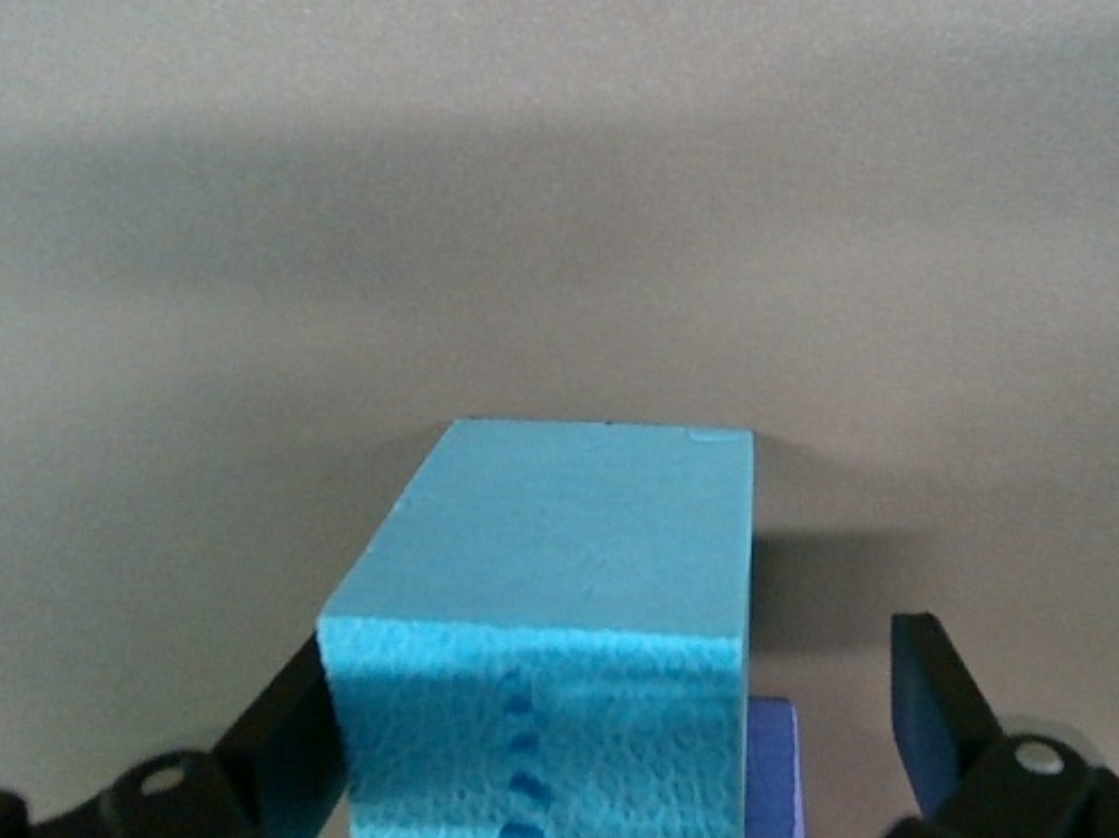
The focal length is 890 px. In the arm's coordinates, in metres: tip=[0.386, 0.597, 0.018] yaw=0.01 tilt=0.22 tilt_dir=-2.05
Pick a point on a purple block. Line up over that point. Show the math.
Purple block: pixel (770, 777)
Going straight down, the gripper lands at: (634, 631)
Error right in the image ~ 0.026 m
Error up in the image ~ -0.032 m
Image right, in the arm's axes = (cos(yaw), sin(yaw)) = (cos(0.01), sin(0.01)) = (1.000, 0.010)
Image up, in the arm's axes = (-sin(yaw), cos(yaw)) = (-0.010, 1.000)
Move = error right * image right + error up * image up = 0.026 * (1.000, 0.010) + (-0.032) * (-0.010, 1.000) = (0.026, -0.032) m
Goal = tip + move = (0.386, 0.597) + (0.026, -0.032) = (0.412, 0.565) m
Distance to move = sqrt(0.026**2 + (-0.032)**2) = 0.041 m
Lined up before the move (within 0.02 m)? 0.041 >= 0.02, so no
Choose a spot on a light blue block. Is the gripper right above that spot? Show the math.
Light blue block: pixel (553, 640)
Going straight down, the gripper lands at: (634, 631)
Error right in the image ~ -0.004 m
Error up in the image ~ 0.030 m
Image right, in the arm's axes = (cos(yaw), sin(yaw)) = (cos(0.01), sin(0.01)) = (1.000, 0.010)
Image up, in the arm's axes = (-sin(yaw), cos(yaw)) = (-0.010, 1.000)
Move = error right * image right + error up * image up = -0.004 * (1.000, 0.010) + 0.030 * (-0.010, 1.000) = (-0.004, 0.030) m
Goal = tip + move = (0.386, 0.597) + (-0.004, 0.030) = (0.382, 0.627) m
Distance to move = sqrt((-0.004)**2 + 0.030**2) = 0.030 m
Lined up (within 0.02 m)? 0.030 >= 0.02, so no
